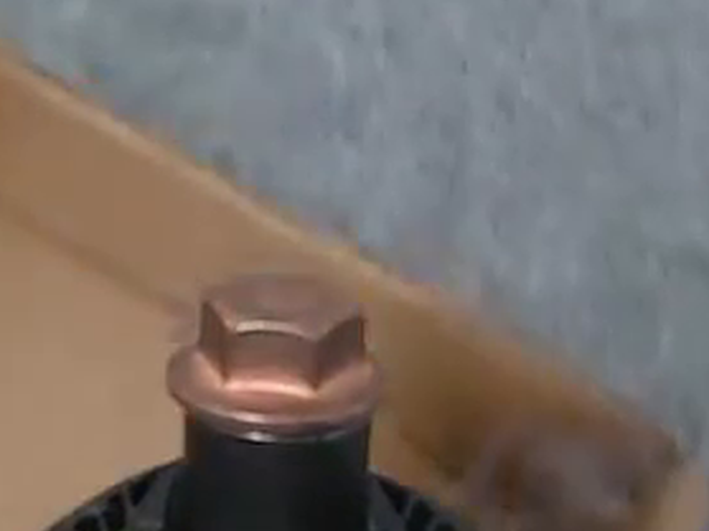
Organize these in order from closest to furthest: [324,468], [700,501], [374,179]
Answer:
[324,468]
[700,501]
[374,179]

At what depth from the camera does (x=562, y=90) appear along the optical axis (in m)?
0.271

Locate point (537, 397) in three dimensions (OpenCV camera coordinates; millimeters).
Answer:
(31, 22, 191)

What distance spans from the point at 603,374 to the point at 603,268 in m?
0.026

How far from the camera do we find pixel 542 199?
25.5 cm

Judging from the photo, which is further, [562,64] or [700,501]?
[562,64]

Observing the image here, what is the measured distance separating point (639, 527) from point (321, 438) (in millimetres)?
95

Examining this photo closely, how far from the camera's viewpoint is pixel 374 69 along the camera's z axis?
0.261 metres

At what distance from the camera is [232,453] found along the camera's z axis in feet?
0.342

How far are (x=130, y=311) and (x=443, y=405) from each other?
6.2cm

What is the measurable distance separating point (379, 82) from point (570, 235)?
0.055 m

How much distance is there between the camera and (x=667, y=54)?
285 millimetres

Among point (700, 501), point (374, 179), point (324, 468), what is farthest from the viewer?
point (374, 179)

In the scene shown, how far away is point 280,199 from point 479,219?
4.3 centimetres

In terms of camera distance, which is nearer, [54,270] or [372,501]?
[372,501]

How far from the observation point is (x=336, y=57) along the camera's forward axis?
0.855ft

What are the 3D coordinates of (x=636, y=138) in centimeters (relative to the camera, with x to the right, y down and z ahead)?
(6.6, -3.0, 27.0)

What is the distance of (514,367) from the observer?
0.620 feet

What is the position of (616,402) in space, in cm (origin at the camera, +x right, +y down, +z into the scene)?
(4.2, 2.2, 18.6)

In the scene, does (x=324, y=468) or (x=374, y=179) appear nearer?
(x=324, y=468)

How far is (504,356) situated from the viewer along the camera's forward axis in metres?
0.188

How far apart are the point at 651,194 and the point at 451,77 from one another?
0.053 metres

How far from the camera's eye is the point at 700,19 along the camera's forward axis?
29.4cm
